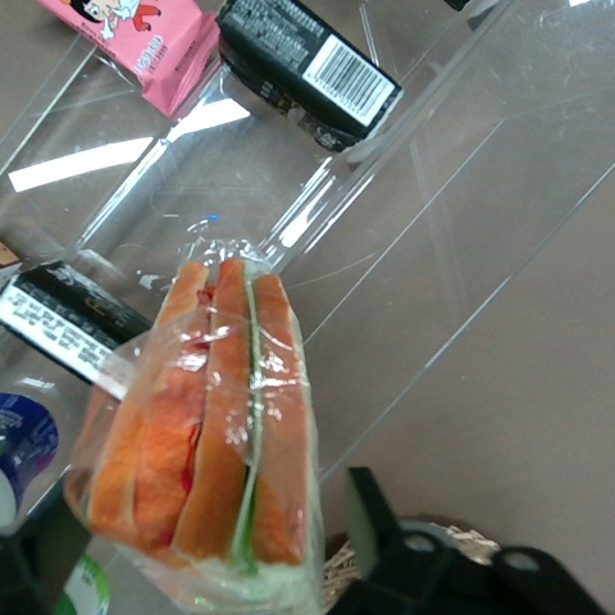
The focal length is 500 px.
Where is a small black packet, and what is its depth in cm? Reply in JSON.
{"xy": [281, 50], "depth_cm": 18.7}
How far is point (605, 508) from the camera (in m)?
0.392
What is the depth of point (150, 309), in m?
0.349
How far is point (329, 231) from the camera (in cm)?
34.4
